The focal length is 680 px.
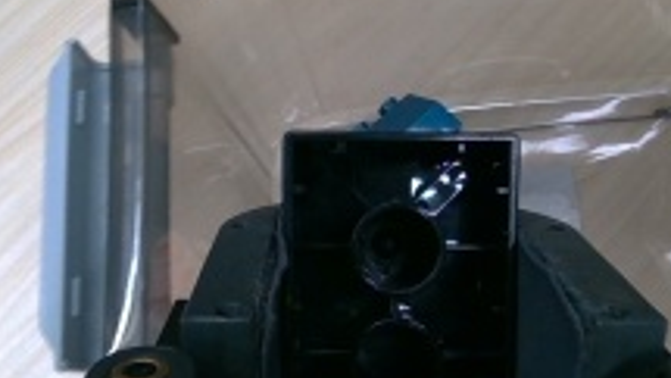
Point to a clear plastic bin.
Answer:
[142, 29]

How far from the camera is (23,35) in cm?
33.6

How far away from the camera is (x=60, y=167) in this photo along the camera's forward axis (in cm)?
17.8

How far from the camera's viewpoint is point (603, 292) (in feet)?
0.260

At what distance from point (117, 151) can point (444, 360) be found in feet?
0.360

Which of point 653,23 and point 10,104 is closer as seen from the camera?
point 653,23

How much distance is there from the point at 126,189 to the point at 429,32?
0.606ft

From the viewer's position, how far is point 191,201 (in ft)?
0.639

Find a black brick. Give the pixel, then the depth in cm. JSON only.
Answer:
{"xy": [397, 276], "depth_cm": 9.4}

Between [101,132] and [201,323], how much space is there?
0.406ft

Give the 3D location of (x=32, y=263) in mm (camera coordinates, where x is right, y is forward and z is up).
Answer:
(-135, 298, -33)

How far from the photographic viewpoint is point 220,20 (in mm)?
217

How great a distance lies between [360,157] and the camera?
97 mm

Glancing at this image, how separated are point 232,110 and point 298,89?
62 mm

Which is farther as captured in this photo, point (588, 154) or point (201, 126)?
point (588, 154)

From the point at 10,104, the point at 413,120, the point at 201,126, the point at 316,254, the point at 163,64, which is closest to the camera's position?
the point at 316,254

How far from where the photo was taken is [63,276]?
16.9cm

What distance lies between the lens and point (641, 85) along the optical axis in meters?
0.290

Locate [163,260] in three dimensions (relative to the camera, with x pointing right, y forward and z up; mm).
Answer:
(-43, 170, -18)

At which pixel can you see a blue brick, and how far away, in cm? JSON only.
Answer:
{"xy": [407, 110], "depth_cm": 27.0}
